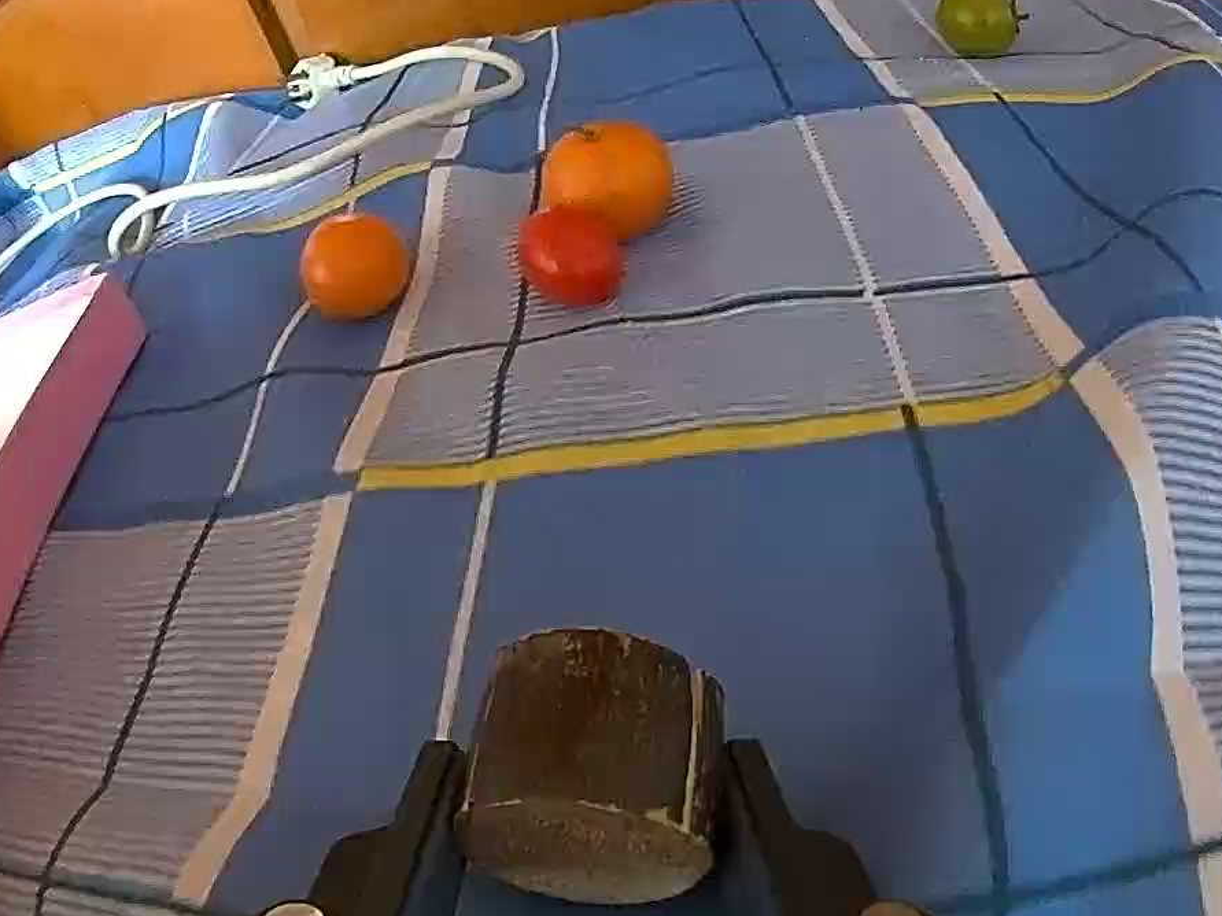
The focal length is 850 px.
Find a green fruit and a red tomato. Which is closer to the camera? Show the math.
Green fruit: pixel (978, 17), depth ≈ 26.2 cm
Red tomato: pixel (569, 254), depth ≈ 21.4 cm
Compare the depths: 21.4 < 26.2
Answer: red tomato
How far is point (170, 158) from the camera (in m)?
0.407
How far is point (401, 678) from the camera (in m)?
0.158
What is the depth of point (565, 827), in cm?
10.0
